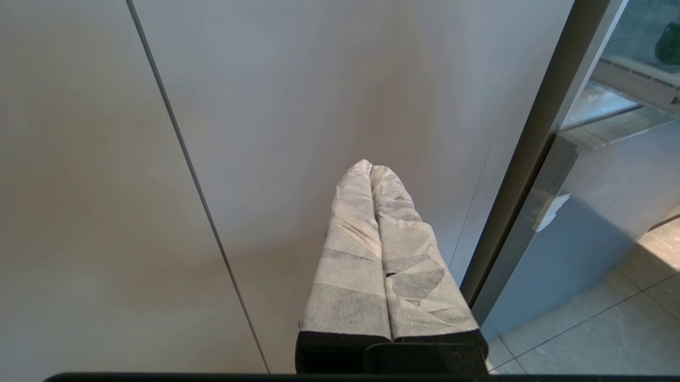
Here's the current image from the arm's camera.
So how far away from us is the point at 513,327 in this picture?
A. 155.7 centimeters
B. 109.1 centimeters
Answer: B. 109.1 centimeters
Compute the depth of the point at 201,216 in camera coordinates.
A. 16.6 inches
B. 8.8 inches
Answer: A. 16.6 inches
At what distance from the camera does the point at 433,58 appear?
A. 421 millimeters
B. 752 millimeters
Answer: A. 421 millimeters
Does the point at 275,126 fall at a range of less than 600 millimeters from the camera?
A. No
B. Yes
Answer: B. Yes
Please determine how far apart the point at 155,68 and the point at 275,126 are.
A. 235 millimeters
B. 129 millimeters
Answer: B. 129 millimeters
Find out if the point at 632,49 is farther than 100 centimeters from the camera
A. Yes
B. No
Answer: B. No
